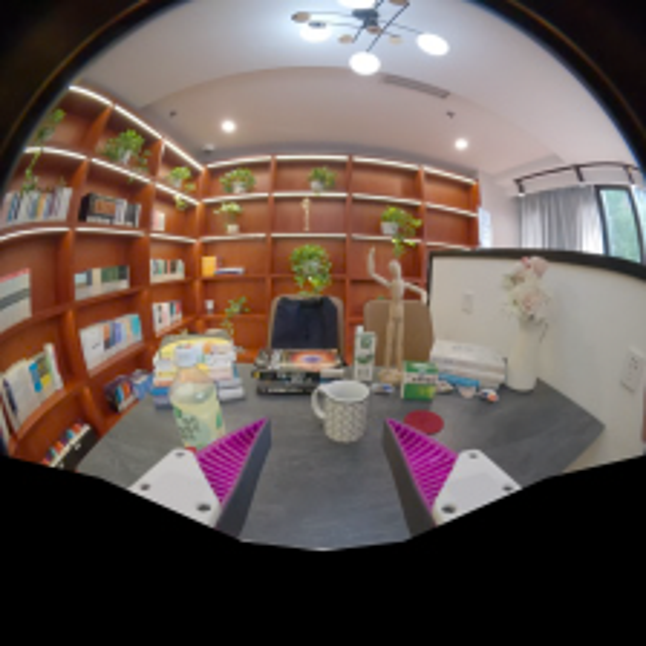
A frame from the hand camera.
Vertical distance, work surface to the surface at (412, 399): 0.000 meters
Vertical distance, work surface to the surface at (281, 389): 0.016 meters
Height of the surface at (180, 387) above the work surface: 0.169 meters
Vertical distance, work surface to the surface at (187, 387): 0.169 meters
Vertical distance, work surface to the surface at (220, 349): 0.095 meters
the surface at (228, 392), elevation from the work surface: 0.018 meters
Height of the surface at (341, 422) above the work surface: 0.045 meters
